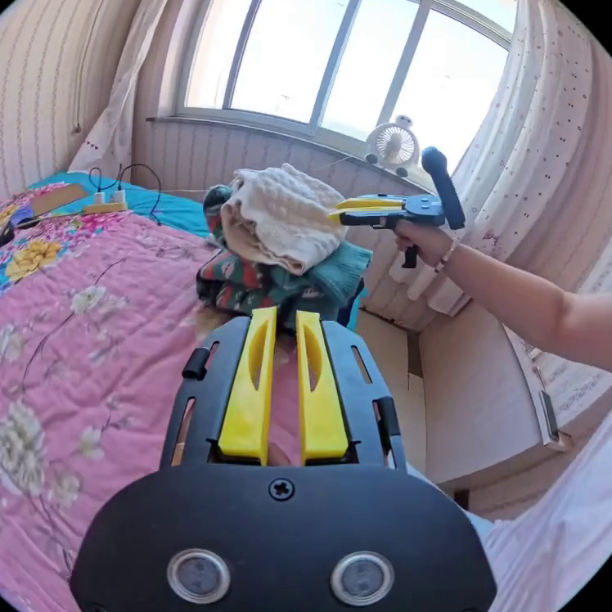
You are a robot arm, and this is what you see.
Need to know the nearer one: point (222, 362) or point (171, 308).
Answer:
point (222, 362)
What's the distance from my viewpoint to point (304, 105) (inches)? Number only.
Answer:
43.5
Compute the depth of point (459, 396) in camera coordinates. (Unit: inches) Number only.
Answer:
41.7
